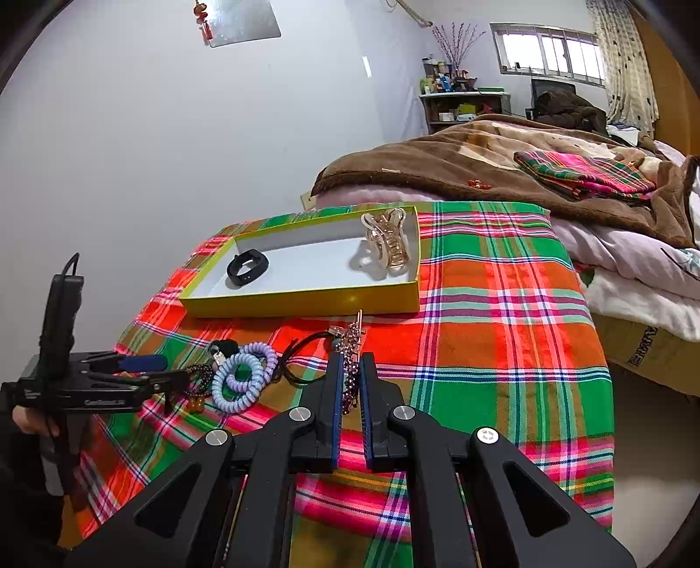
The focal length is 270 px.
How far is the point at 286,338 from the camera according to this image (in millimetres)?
237

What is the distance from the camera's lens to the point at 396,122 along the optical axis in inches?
65.05

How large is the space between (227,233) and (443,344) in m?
0.48

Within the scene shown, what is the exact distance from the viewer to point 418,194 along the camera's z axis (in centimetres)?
47.5

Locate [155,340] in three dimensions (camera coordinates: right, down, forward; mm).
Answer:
(-260, 63, 293)

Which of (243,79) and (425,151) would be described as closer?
(425,151)

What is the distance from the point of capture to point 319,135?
123.0cm

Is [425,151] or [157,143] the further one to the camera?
[157,143]

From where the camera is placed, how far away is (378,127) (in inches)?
60.36

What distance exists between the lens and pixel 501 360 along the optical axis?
0.532 ft

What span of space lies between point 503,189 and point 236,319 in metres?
0.51

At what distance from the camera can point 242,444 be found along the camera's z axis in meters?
0.07

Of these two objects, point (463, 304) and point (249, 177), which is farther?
point (249, 177)

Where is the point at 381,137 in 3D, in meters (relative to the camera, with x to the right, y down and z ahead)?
(0.225, -1.051, 1.586)

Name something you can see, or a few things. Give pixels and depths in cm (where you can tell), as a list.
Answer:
- yellow box [306,301]: 23.9 cm
- black band [248,266]
- beaded hair clip [351,344]: 13.9 cm
- plaid cloth [504,328]: 18.0 cm

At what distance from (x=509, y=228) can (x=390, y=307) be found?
0.20 m

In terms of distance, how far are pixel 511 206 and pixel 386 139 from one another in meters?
1.60

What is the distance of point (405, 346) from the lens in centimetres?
19.7
